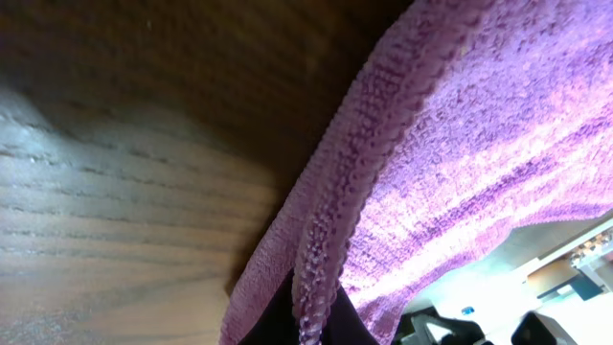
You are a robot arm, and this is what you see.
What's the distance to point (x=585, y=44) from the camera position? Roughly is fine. 9 centimeters.
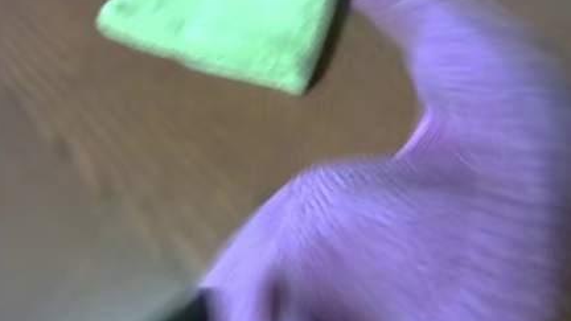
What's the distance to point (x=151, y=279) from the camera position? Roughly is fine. 29 centimeters.
